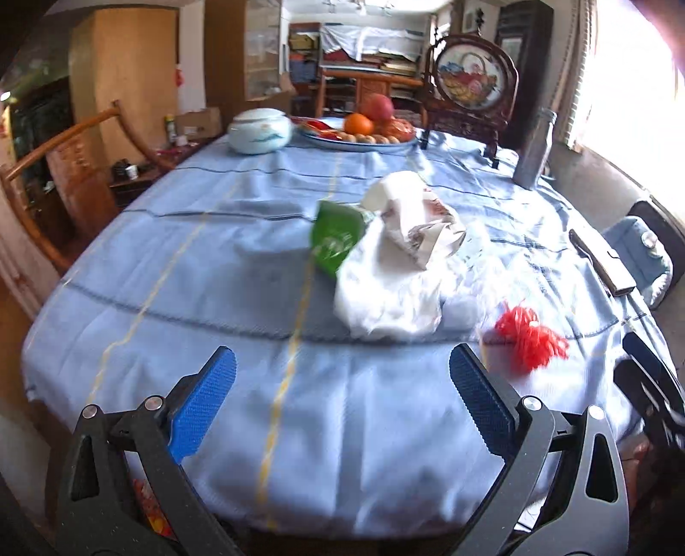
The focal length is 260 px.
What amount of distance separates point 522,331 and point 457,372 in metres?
0.13

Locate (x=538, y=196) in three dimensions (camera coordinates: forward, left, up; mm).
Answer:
(493, -474, 188)

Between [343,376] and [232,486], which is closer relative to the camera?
[232,486]

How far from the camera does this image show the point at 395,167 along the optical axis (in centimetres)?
47.6

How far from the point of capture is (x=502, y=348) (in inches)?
7.71

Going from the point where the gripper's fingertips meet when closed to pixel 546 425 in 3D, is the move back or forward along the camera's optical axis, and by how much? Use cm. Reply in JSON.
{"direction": "back", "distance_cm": 8.1}

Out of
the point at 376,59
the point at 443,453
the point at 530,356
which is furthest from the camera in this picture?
the point at 376,59

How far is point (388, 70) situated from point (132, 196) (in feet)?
15.07

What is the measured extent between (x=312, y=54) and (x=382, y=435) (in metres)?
5.68

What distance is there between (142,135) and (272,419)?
2.38 meters

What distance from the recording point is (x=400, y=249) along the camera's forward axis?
0.22m

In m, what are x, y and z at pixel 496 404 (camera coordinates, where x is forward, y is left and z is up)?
(0.065, -0.048, -0.041)

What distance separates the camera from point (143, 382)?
13.6 centimetres

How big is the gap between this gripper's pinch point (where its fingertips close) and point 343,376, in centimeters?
5.5

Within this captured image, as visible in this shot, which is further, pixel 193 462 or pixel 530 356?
pixel 530 356

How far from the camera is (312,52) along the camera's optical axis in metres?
3.74

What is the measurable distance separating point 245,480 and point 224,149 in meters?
0.61

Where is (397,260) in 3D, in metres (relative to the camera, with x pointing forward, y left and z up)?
(0.217, -0.045, 0.011)

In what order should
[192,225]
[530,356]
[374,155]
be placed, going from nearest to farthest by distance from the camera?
[530,356]
[192,225]
[374,155]

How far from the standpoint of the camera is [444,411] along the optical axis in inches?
5.80

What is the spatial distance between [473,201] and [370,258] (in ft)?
1.02

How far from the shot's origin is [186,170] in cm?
42.3

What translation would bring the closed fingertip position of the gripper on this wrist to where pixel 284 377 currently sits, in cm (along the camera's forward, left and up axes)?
(3.8, 4.0, -3.7)

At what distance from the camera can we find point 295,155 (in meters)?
0.49

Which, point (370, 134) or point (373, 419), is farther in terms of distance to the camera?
point (370, 134)

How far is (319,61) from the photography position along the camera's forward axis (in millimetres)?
3800

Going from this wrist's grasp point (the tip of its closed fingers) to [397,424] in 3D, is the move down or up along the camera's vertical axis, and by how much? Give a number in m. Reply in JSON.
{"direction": "down", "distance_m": 0.058}
